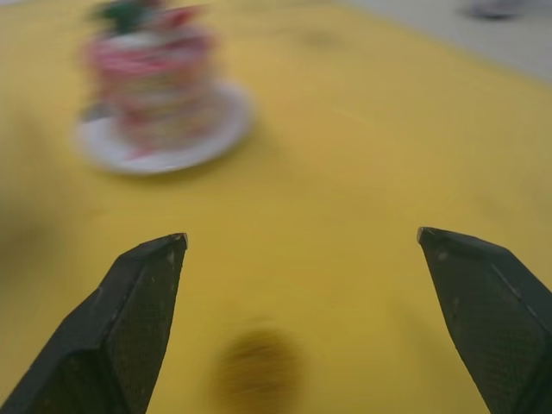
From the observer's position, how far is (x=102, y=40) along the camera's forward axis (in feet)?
0.601

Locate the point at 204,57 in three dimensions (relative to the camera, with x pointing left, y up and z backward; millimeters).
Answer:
(43, 91, -199)

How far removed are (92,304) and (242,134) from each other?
0.665 ft

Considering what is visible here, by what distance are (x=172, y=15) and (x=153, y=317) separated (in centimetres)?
17.2

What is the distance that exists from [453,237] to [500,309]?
24 mm

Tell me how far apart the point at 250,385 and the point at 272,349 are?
0.018 meters

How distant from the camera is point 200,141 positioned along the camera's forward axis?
0.726 feet

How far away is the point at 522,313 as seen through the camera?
61 mm

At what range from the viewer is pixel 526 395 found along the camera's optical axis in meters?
0.061

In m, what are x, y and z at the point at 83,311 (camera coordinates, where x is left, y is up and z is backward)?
(0.036, -0.019, -0.061)

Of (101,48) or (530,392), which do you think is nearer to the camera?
(530,392)

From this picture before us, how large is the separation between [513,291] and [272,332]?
0.363 feet

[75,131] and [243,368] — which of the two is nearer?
[243,368]

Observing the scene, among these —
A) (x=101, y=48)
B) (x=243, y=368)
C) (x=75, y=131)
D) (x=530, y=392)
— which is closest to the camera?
(x=530, y=392)

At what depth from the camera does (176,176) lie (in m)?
0.224

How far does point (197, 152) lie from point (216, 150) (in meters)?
0.013

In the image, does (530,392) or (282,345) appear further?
(282,345)

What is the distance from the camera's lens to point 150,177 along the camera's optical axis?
0.729 feet

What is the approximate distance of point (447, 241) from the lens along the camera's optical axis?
0.287 ft

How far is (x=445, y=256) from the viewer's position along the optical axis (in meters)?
0.088

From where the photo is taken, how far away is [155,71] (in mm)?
180

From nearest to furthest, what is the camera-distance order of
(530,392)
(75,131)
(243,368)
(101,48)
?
(530,392) → (243,368) → (101,48) → (75,131)

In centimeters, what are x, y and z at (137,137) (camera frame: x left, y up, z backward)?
(8.7, 4.4, -20.6)
